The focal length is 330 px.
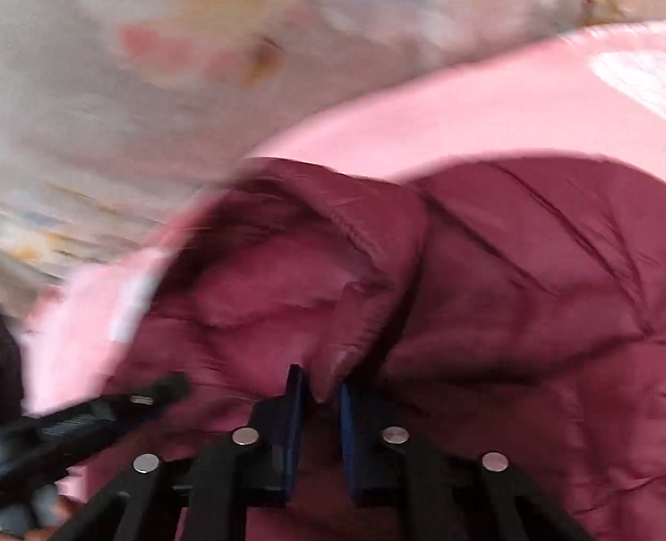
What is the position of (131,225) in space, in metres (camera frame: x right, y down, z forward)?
(-0.276, -0.065, 0.387)

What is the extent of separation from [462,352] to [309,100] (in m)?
0.238

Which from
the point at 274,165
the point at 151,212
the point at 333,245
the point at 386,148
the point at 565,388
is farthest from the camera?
the point at 151,212

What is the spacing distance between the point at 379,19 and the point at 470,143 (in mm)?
119

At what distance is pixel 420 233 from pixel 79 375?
466mm

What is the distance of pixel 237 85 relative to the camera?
0.225 m

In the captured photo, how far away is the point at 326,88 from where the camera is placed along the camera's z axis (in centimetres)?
24.5

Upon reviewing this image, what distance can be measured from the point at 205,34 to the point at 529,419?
28.5 centimetres

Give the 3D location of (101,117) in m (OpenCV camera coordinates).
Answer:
(-0.203, -0.140, 0.213)

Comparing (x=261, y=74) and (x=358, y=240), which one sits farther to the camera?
(x=261, y=74)

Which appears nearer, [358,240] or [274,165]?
[358,240]

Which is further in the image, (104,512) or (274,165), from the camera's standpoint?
(274,165)

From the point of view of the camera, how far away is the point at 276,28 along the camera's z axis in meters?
0.184

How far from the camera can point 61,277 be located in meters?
0.478

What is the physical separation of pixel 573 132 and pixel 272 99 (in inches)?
8.93

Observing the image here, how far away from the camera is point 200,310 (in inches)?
8.97

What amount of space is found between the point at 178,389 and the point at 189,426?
27mm

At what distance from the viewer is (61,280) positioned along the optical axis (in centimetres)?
48.6

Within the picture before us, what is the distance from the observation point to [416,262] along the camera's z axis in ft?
0.412

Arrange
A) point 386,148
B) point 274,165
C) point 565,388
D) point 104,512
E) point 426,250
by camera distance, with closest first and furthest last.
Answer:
point 104,512 → point 565,388 → point 426,250 → point 274,165 → point 386,148

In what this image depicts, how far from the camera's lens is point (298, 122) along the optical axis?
27.6 centimetres

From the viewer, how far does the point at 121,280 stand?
413mm

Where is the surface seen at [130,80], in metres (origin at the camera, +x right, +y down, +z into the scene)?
(-0.157, -0.154, 0.190)
